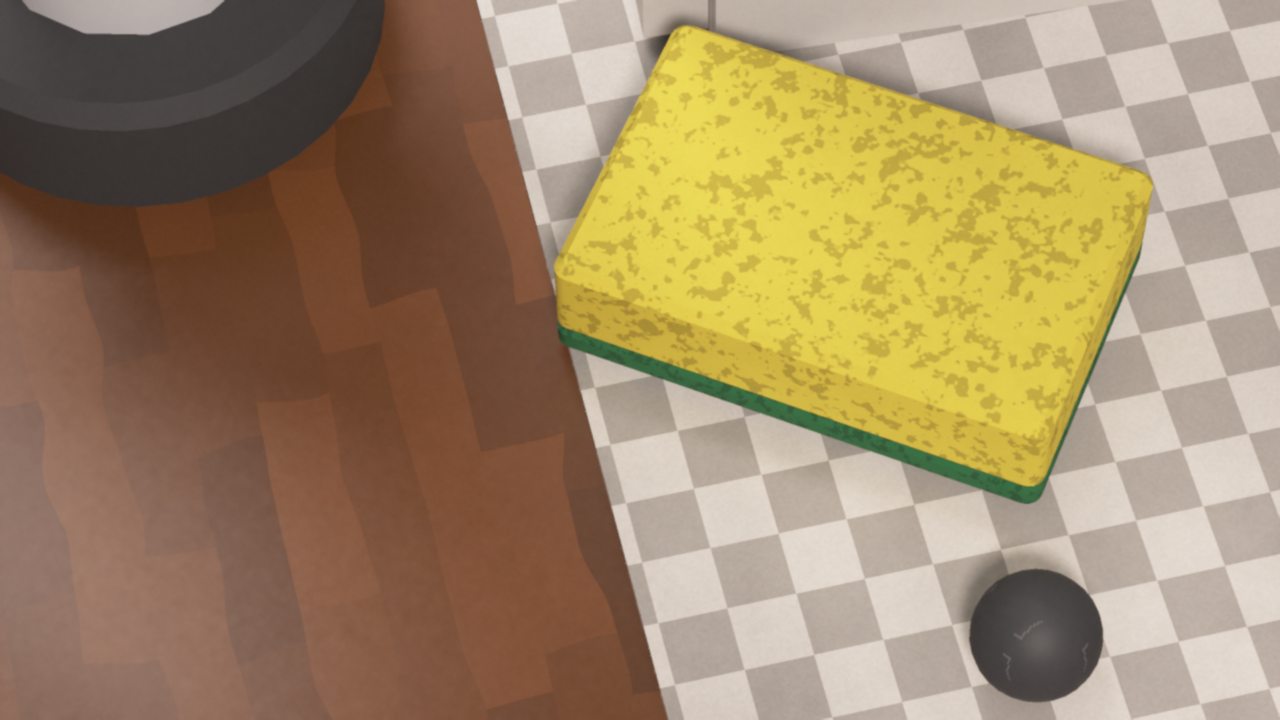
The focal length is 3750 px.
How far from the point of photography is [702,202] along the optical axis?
74.6cm

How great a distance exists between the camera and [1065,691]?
70.5 centimetres

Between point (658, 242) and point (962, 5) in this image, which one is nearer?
point (658, 242)

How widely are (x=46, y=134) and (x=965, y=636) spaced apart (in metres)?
0.212

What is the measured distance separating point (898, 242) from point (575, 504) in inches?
3.25

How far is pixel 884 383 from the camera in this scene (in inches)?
28.53

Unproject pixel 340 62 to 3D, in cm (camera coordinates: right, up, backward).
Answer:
(-6.2, 6.2, -77.8)

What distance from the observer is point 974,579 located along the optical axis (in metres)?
0.732

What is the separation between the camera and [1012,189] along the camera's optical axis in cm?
74.7

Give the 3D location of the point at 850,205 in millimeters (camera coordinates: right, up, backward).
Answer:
(42, 31, -745)

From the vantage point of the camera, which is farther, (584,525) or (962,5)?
(962,5)

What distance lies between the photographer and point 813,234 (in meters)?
0.742

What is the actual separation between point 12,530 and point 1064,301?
0.213 meters

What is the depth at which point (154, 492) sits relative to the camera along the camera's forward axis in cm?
74.7

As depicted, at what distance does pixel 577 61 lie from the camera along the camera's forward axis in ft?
2.624

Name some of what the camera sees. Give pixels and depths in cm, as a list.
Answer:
- ball [1036, 635]: 69.8 cm

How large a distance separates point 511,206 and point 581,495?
2.81 inches
